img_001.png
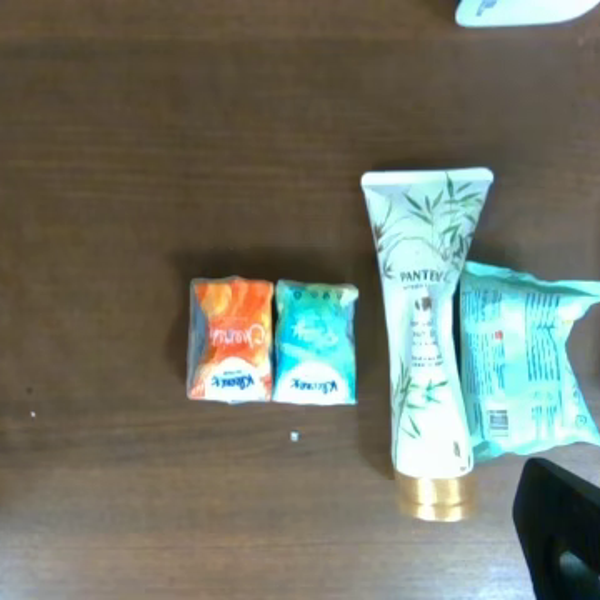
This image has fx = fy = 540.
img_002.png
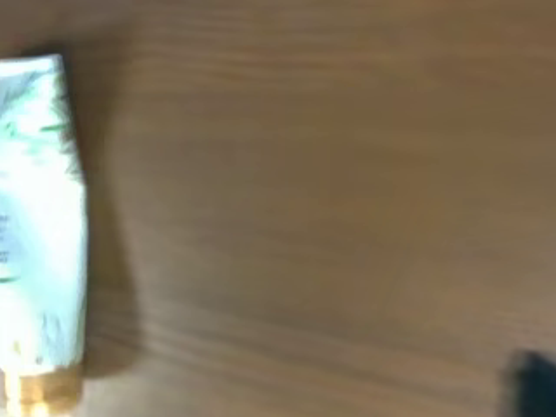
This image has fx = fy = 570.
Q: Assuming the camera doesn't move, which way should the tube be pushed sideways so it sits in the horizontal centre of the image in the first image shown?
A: Left
